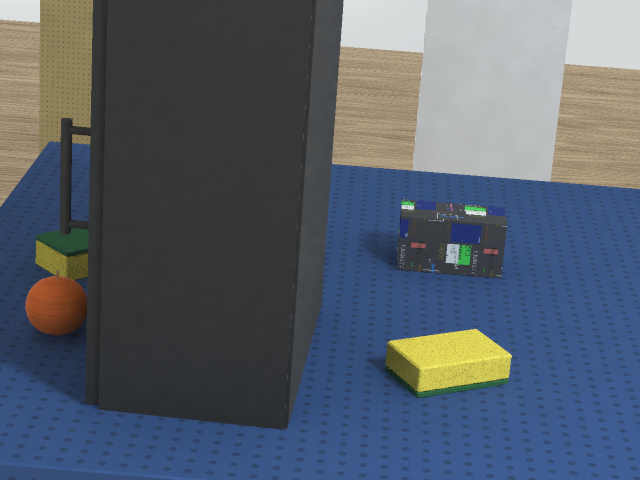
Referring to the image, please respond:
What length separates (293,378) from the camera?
158.6 centimetres

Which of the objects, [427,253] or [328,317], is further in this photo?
[427,253]

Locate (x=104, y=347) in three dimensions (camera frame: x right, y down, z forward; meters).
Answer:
(-0.210, 0.105, 1.562)

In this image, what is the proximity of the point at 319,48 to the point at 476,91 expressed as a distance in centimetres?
232.7

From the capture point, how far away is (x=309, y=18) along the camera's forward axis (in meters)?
1.431

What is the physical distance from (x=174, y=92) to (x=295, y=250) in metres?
0.186

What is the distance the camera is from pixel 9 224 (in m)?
2.062

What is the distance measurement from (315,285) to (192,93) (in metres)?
0.360

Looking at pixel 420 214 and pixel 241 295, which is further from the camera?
pixel 420 214

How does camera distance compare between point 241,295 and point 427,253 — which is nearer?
point 241,295

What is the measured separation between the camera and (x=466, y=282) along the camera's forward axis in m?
1.979

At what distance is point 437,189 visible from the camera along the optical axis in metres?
2.319

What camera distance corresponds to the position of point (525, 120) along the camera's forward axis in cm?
381.7

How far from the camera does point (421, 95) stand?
380.9 centimetres

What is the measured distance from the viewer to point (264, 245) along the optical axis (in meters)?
1.508

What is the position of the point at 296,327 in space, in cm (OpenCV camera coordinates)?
(-2.3, 8.5, 156.2)

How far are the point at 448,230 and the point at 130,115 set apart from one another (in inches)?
24.05
